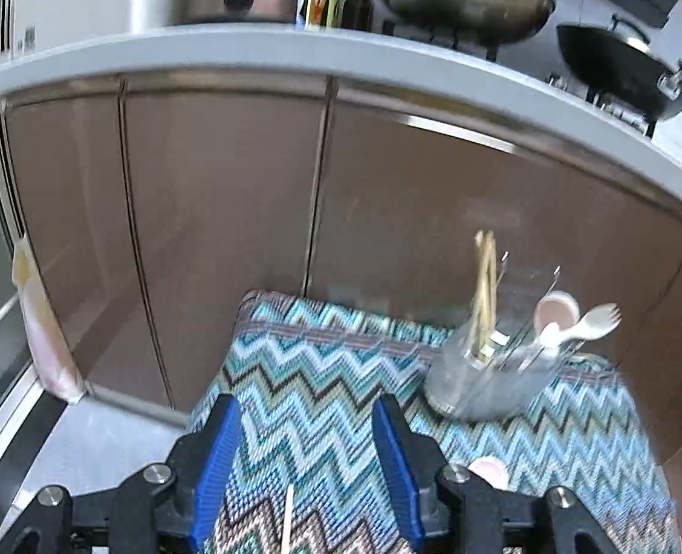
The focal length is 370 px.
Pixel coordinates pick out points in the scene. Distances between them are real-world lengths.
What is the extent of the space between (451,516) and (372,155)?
37.1 cm

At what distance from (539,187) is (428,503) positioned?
0.41m

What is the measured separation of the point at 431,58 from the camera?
0.32 meters

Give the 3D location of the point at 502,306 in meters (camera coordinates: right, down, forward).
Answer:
(0.225, 0.038, 0.481)

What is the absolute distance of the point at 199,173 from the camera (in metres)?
0.42

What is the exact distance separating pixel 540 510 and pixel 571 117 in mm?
401

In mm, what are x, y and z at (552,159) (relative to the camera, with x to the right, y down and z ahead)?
(241, -135, 358)

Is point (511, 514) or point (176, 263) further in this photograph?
point (176, 263)

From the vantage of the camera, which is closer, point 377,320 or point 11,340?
point 377,320

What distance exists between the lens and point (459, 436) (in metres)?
0.36

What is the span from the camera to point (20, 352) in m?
0.72

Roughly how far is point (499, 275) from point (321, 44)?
1.127 ft

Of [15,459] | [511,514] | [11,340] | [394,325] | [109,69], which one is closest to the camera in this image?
[511,514]

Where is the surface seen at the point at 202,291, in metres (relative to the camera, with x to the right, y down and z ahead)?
(-0.203, 0.020, 0.522)

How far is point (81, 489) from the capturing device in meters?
0.58

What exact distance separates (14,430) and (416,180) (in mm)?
1068

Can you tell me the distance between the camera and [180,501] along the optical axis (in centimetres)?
6.2

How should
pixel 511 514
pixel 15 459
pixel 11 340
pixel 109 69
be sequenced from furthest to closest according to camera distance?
pixel 11 340 > pixel 15 459 > pixel 109 69 > pixel 511 514

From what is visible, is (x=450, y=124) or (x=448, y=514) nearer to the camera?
(x=448, y=514)

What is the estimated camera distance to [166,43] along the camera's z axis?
1.042ft

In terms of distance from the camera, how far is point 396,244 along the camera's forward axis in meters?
0.45

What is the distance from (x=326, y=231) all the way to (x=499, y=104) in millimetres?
252

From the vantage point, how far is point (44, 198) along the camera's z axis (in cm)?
44.6
